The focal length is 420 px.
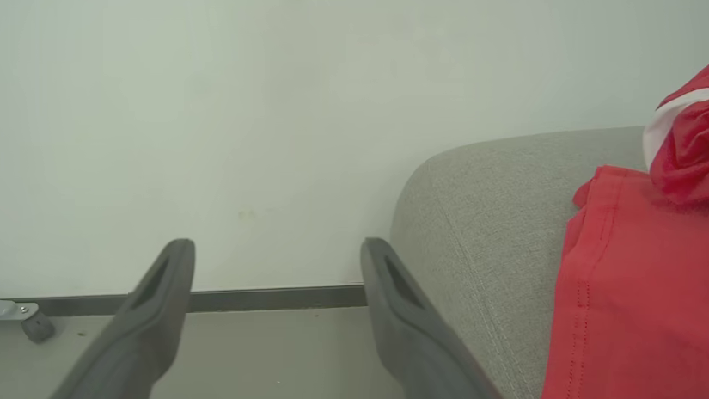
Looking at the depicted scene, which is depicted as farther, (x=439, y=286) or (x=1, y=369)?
(x=1, y=369)

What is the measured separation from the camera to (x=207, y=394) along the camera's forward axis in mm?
633

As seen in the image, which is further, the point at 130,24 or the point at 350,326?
the point at 350,326

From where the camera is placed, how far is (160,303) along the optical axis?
8.1 cm

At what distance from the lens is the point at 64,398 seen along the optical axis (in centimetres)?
5.8

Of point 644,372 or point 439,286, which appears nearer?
point 644,372

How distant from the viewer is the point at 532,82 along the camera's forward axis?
0.603 m

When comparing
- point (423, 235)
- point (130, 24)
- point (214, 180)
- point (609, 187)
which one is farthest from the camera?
point (214, 180)

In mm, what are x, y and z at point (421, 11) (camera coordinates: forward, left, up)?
(559, -81, 232)

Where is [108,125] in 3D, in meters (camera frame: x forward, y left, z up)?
(0.615, 0.379, 0.117)

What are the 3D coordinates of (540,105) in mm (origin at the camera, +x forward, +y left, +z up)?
(618, -248, 126)

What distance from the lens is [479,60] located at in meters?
0.588

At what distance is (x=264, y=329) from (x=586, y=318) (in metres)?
0.619

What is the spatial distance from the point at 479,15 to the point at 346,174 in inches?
10.56

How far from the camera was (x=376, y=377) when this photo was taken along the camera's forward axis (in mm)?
659

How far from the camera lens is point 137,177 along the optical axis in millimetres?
657

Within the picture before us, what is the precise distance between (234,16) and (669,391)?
56.7 centimetres

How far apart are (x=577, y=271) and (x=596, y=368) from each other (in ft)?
0.189

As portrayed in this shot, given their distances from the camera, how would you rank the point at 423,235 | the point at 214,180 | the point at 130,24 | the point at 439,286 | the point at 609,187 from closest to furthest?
the point at 609,187 → the point at 439,286 → the point at 423,235 → the point at 130,24 → the point at 214,180

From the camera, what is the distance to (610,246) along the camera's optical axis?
0.277m

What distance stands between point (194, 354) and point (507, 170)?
0.590 meters

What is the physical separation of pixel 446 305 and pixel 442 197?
0.141 m

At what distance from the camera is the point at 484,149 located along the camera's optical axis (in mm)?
532
